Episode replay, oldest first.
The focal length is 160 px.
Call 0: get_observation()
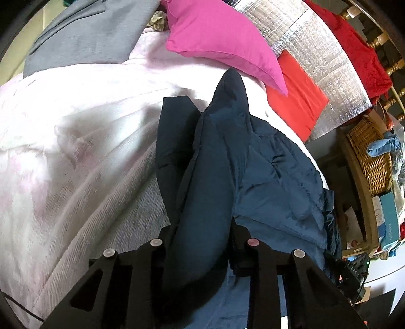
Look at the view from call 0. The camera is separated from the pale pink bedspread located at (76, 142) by 0.13 meters.
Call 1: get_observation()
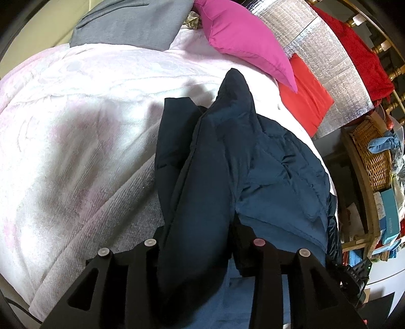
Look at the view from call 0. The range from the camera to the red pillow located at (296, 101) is 0.62 meters.
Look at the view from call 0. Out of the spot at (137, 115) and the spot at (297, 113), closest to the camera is the spot at (137, 115).
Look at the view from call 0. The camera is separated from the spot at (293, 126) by 0.65 meters.
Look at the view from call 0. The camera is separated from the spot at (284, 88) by 0.39 meters.
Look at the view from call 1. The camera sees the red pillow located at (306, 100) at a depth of 0.64 meters.
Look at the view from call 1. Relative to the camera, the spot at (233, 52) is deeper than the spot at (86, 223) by 0.19 meters.
